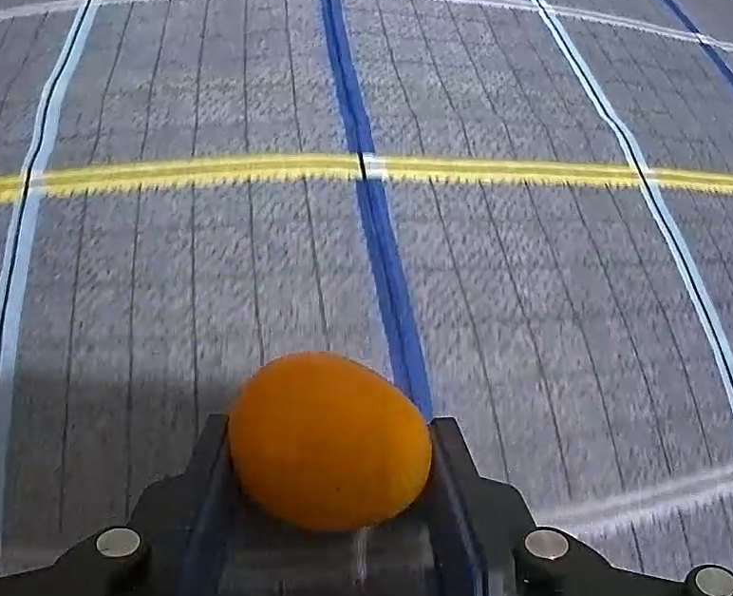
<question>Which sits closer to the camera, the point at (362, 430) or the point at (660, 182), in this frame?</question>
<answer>point at (362, 430)</answer>
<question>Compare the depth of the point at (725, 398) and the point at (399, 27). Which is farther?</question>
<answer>point at (399, 27)</answer>
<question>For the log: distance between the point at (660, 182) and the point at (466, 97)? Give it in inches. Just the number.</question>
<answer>3.1</answer>
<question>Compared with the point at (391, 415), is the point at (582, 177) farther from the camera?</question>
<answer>Yes.</answer>
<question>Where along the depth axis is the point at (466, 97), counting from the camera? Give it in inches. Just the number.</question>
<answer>7.8</answer>
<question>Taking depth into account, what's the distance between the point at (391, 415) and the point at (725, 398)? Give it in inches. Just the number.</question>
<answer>4.6</answer>
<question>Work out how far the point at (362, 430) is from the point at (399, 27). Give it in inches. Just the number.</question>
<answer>7.0</answer>
